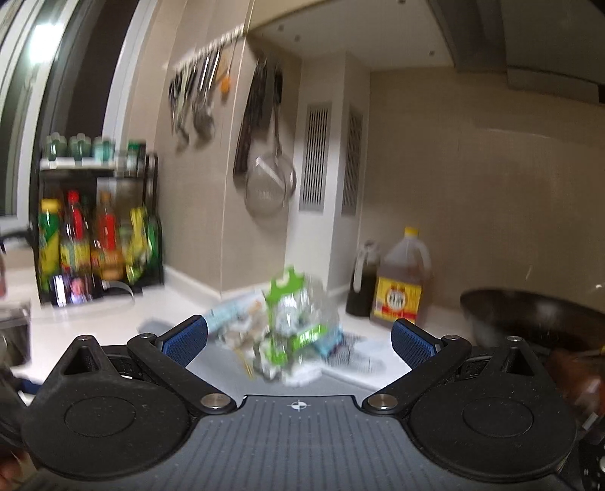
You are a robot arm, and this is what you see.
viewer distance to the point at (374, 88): 29.3 inches
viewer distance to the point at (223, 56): 23.1 inches
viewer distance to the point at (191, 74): 26.2 inches
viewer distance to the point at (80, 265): 23.7 inches
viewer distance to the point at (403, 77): 27.0 inches
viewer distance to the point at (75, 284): 22.9 inches
